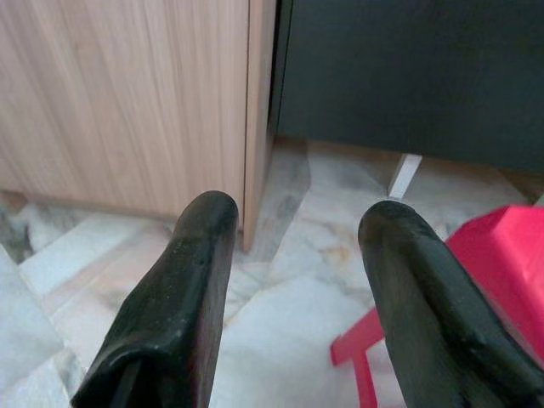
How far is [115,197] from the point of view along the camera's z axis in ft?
2.331

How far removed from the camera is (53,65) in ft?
1.661

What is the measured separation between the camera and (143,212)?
2.427 ft

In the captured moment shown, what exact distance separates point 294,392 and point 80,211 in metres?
0.636

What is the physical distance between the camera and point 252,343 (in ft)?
2.135

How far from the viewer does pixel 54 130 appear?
59.9 cm

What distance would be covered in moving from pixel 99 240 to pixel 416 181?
0.872 m

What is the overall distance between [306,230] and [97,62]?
0.562m

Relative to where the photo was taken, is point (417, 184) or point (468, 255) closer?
point (468, 255)

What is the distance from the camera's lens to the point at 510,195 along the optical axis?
102.3 centimetres

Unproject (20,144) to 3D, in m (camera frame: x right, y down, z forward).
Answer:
(-0.468, -0.114, 0.635)

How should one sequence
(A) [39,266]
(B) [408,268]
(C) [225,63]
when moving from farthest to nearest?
(A) [39,266] → (C) [225,63] → (B) [408,268]

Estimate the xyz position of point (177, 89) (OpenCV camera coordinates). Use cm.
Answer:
(-14.3, -17.3, 51.0)

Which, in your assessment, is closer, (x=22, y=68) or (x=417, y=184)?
(x=22, y=68)

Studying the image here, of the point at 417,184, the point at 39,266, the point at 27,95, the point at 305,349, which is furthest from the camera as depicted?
the point at 417,184

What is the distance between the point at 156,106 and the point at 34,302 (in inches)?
18.26

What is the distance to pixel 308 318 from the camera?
2.287 feet

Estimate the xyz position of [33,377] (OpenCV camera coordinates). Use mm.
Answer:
(-405, 290, 581)

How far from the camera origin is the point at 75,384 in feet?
1.899

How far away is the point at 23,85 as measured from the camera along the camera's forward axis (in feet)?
1.768

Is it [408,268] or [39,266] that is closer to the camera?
[408,268]

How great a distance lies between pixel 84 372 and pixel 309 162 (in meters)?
0.756

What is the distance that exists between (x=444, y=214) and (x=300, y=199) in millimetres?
398
